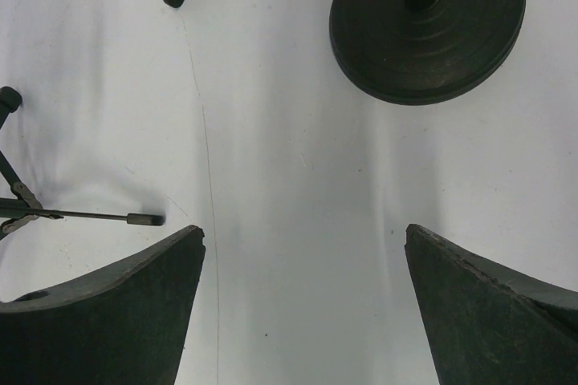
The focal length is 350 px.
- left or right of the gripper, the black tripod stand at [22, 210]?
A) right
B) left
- B) left
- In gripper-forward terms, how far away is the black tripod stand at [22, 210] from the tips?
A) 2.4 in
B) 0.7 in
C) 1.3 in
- A) 2.4 in
